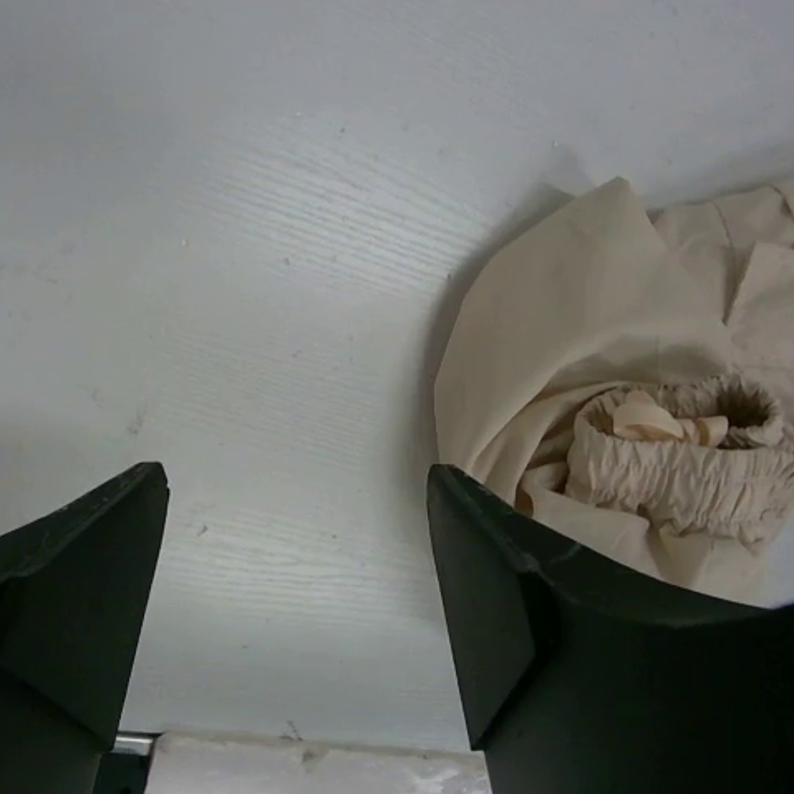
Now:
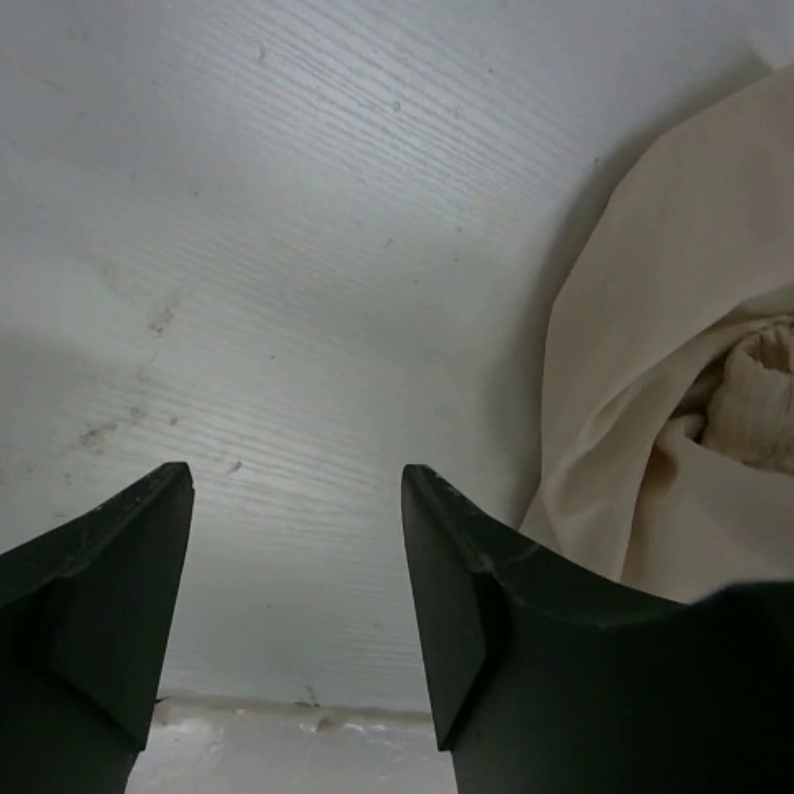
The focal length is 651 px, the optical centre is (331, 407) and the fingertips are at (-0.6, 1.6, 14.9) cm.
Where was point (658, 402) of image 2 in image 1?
[518, 455]
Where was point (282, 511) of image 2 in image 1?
[245, 564]
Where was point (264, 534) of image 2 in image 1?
[232, 584]
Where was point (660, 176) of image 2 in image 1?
[495, 286]
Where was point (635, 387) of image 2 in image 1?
[499, 447]
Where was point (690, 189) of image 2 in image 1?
[516, 295]
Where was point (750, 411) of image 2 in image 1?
[591, 464]
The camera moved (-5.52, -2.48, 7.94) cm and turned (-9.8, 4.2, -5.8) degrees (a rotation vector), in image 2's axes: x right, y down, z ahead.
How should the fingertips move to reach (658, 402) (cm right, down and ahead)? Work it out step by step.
In image 1: (518, 455)
Lens distortion: small
With the camera's turn undone = (518, 455) rotated by (9.8, -4.2, 5.8) degrees = (467, 360)
Disparity in x = 467 − 658 = -191 px
Pixels from centre = 467 − 331 = 136 px
Depth = (focal length × move right − pixels from centre × move ahead) / disparity = (651 × (-5.52) − 136 × 7.94) / (-191) = (-3593.52 − 1079.84) / (-191) = -4673.36 / (-191) = 24.5 cm
Right of the camera = (x − centre x) × depth / focal length = (658 − 331) × 24.5 / 651 = 12.3 cm
Down from the camera = (y − centre y) × depth / focal length = (402 − 407) × 24.5 / 651 = -0.2 cm
Offset = (right, down, depth) − fingertips = (12.3, -0.2, 24.5) − (-0.6, 1.6, 14.9) = (12.9, -1.8, 9.6) cm
Between the fingers? no
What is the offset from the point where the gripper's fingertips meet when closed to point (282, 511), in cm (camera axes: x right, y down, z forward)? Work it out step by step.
In image 1: (245, 564)
Lens distortion: small
With the camera's turn undone = (245, 564) rotated by (9.8, -4.2, 5.8) degrees = (189, 439)
Disparity in x = 189 − 282 = -93 px
Pixels from centre = 189 − 331 = -142 px
Depth = (focal length × move right − pixels from centre × move ahead) / disparity = (651 × (-5.52) − (-142) × 7.94) / (-93) = (-3593.52 − (-1127.48)) / (-93) = -2466.04 / (-93) = 26.5 cm
Right of the camera = (x − centre x) × depth / focal length = (282 − 331) × 26.5 / 651 = -2.0 cm
Down from the camera = (y − centre y) × depth / focal length = (511 − 407) × 26.5 / 651 = 4.2 cm
Offset = (right, down, depth) − fingertips = (-2.0, 4.2, 26.5) − (-0.6, 1.6, 14.9) = (-1.4, 2.6, 11.6) cm
Between the fingers? no
